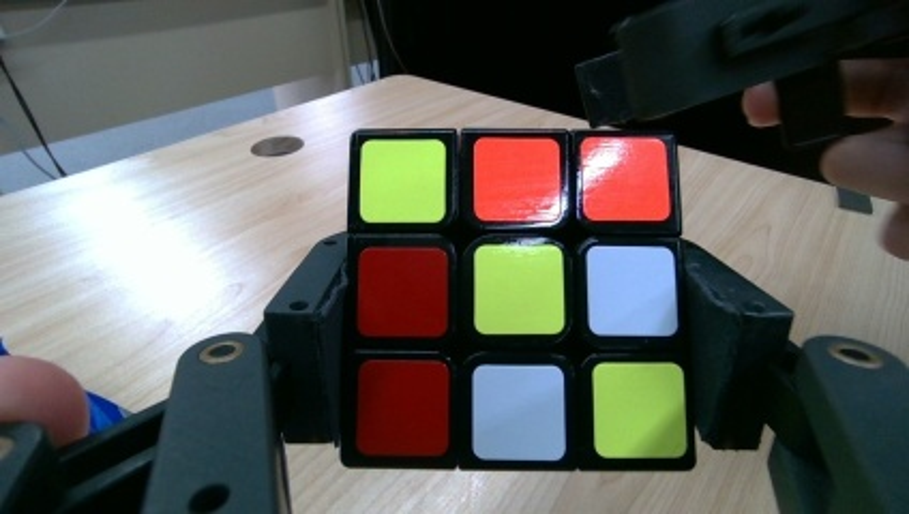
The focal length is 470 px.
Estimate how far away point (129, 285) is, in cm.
28.0
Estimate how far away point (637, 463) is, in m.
0.078
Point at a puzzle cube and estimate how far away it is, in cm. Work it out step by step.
Position in the image: (517, 298)
Edge pixels: (517, 131), (517, 465)
Span in the image = 465 − 131 = 334 px
Real span ≈ 6.0 cm
Distance from the camera = focal length × real span / span in the image = 470 × 6.0 / 334 = 8.4 cm
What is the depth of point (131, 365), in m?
0.231
